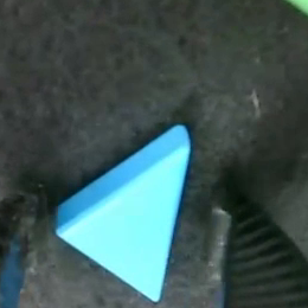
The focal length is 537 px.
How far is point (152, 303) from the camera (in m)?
0.143
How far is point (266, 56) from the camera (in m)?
0.098
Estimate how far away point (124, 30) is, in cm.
9.4
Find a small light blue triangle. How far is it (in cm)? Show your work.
Pixel: (136, 205)
Edge pixels: (75, 194), (177, 215)
Apparent size = √((177 − 75)² + (215 − 194)²) = 104 px
Real size ≈ 2.2 cm
Depth = focal length × real size ÷ apparent size = 537 × 2.2 ÷ 104 = 11.4 cm
